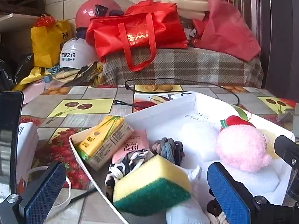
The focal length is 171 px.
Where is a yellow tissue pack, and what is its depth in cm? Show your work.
Location: (105, 140)
Opposite edges: (85, 161), (122, 117)
Apparent span = √((122 - 85)² + (161 - 117)²) = 57 px
True span ≈ 7.0 cm
Depth = focal length · true span / apparent span = 171 · 7.0 / 57 = 21.0 cm
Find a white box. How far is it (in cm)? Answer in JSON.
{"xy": [28, 138], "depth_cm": 23.2}
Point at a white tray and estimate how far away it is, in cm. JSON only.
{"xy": [166, 109], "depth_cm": 32.5}
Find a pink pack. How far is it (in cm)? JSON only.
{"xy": [132, 145], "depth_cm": 22.1}
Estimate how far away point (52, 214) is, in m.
0.15
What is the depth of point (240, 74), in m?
0.62
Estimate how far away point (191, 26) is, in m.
0.75
